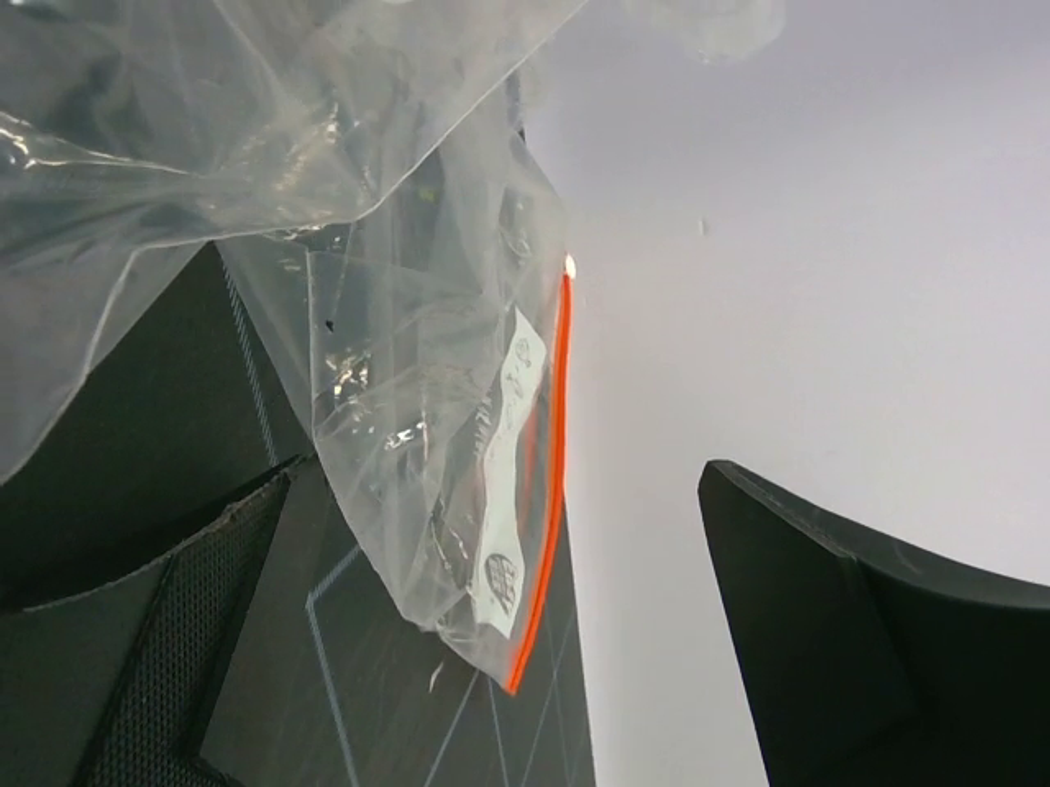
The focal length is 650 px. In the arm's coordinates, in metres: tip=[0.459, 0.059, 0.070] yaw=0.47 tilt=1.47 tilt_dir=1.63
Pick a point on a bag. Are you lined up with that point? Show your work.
Bag: pixel (429, 307)
Spot straight below the gripper: (292, 484)
Gap right in the image: about 0.053 m
Gap up in the image: about 0.069 m
Image right, in the arm's axes = (cos(yaw), sin(yaw)) = (cos(0.47), sin(0.47)) = (0.892, 0.453)
Image up, in the arm's axes = (-sin(yaw), cos(yaw)) = (-0.453, 0.892)
Move = gap right * image right + gap up * image up = 0.053 * (0.892, 0.453) + 0.069 * (-0.453, 0.892) = (0.016, 0.086) m
Target = tip + move = (0.459, 0.059) + (0.016, 0.086) = (0.475, 0.145) m
Distance to move = sqrt(0.016^2 + 0.086^2) = 0.087 m
Lined up (within 0.02 m)? 0.087 >= 0.02, so no
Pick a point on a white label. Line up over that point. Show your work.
White label: pixel (497, 586)
Spot straight below the gripper: (292, 484)
Gap right in the image: about 0.125 m
Gap up in the image: about -0.026 m
Image right, in the arm's axes = (cos(yaw), sin(yaw)) = (cos(0.47), sin(0.47)) = (0.892, 0.453)
Image up, in the arm's axes = (-sin(yaw), cos(yaw)) = (-0.453, 0.892)
Move = gap right * image right + gap up * image up = 0.125 * (0.892, 0.453) + (-0.026) * (-0.453, 0.892) = (0.123, 0.033) m
Target = tip + move = (0.459, 0.059) + (0.123, 0.033) = (0.582, 0.092) m
Distance to move = sqrt(0.123^2 + 0.033^2) = 0.127 m
Lined up to begin with (within 0.02 m)? 0.127 >= 0.02, so no
